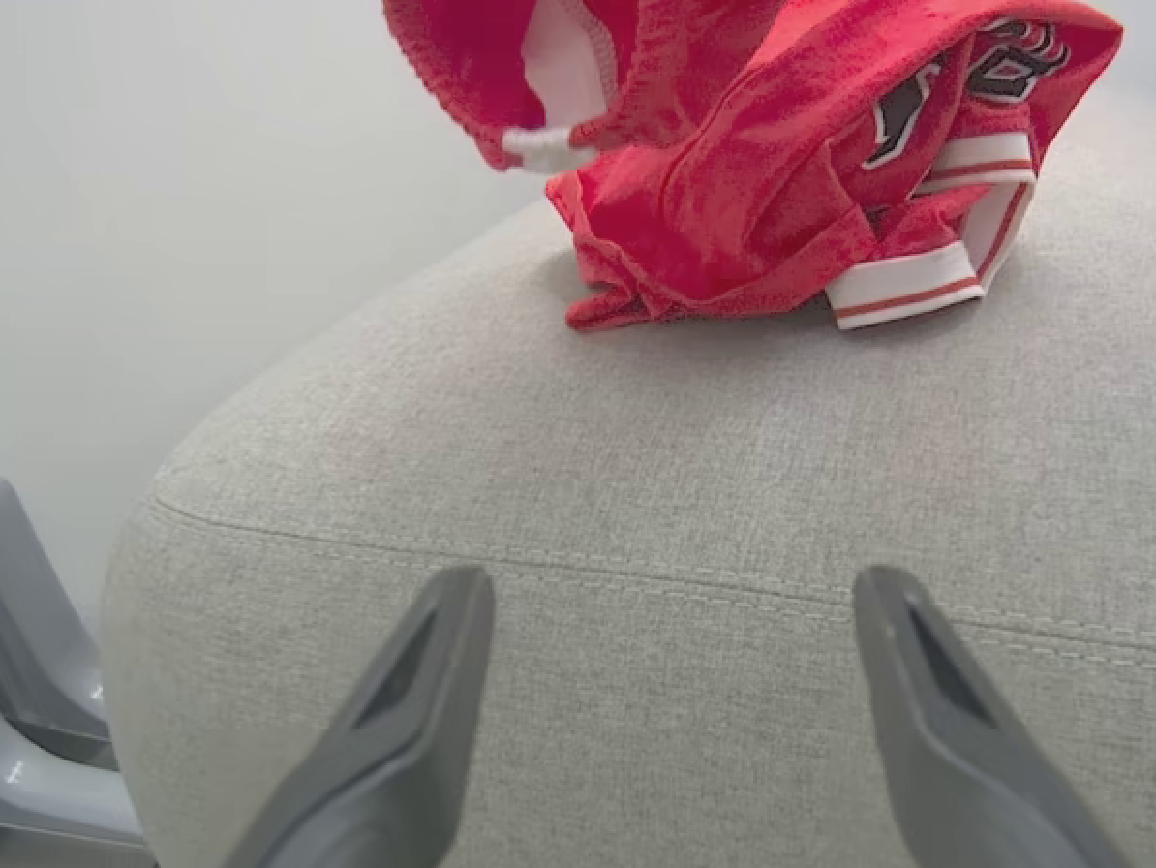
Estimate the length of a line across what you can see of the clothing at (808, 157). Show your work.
Actual size ≈ 20.6 cm
Endpoints: (553, 203), (1070, 112)
Apparent size = √((1070 − 553)² + (203 − 112)²) = 525 px
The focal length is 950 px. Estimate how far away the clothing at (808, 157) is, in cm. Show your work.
Depth = focal length × actual size / apparent size = 950 × 20.6 / 525 = 37.3 cm
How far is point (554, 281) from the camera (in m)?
0.436
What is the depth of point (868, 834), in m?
0.268
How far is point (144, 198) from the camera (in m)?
0.660
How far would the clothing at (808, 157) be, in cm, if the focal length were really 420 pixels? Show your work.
Depth = focal length × actual size / apparent size = 420 × 20.6 / 525 = 16.5 cm
